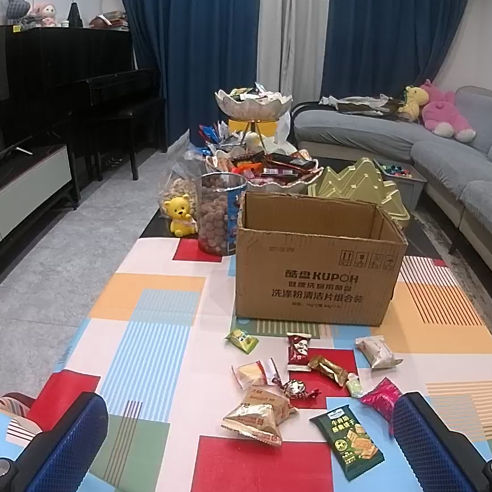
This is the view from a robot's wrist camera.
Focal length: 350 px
Suppose a gust pushed the yellow bear toy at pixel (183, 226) leftward in the camera's view. Would that bring it nearer to the dark green packet at pixel (353, 446) side to side?
Answer:
No
If I'm setting the cardboard box at pixel (312, 259) down, will it need more room than the dark green packet at pixel (353, 446)?
Answer:
Yes
When sorting by increasing size, is it an error if the dark green packet at pixel (353, 446) comes later than the cardboard box at pixel (312, 259)?
Answer:
Yes
Suppose the yellow bear toy stays put and the dark green packet at pixel (353, 446) is blown toward it. Would the dark green packet at pixel (353, 446) drift to the right in the photo?
Answer:
No
Viewing this photo on a small screen that starts at the top and scrolls down, which of the yellow bear toy or the dark green packet at pixel (353, 446) comes into view first?
Answer:
The yellow bear toy
